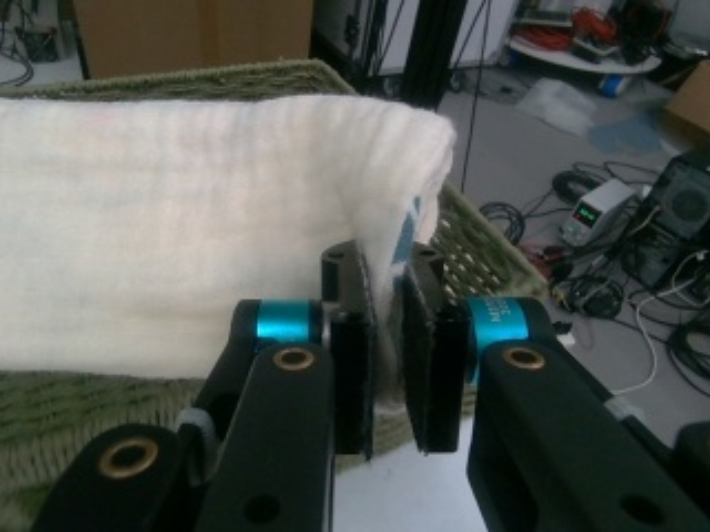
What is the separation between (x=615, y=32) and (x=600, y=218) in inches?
54.54

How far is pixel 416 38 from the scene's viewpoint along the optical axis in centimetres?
117.2

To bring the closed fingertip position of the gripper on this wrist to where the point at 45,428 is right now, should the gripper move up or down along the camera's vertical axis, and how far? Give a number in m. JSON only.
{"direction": "down", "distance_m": 0.083}

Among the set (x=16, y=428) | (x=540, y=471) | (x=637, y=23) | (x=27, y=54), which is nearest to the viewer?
(x=540, y=471)

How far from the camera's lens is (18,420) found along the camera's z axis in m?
0.253

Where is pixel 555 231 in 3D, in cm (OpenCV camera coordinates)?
(64.4, -11.1, 158.8)

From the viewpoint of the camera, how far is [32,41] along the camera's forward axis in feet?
5.587

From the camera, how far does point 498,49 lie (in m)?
2.150

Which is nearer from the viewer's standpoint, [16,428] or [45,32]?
[16,428]

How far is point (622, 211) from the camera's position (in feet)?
4.892

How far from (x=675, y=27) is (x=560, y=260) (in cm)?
201.4

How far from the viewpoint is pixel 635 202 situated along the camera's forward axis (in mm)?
1509

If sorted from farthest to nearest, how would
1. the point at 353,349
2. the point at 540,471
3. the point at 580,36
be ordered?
the point at 580,36 > the point at 353,349 > the point at 540,471

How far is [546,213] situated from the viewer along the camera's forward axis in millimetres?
1658

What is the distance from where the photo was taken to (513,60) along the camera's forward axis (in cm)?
256.3

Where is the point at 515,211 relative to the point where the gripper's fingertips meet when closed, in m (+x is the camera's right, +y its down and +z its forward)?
(0.523, -0.185, 1.500)

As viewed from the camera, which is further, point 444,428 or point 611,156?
point 611,156

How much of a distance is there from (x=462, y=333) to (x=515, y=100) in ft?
7.930

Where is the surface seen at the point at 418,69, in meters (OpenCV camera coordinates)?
(0.156, -0.490, 1.211)

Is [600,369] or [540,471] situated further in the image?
[600,369]

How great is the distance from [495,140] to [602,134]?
0.534m

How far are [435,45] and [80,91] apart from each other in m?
1.020

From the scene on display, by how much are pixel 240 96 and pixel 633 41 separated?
2726 mm

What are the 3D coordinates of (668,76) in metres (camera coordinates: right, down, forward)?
(1.583, -0.960, 2.512)

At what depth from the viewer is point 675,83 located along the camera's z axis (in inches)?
98.06

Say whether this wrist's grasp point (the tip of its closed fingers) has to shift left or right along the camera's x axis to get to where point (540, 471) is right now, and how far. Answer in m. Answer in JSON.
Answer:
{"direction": "right", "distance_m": 0.018}

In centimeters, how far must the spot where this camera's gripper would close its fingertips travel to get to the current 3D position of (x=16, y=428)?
24.5
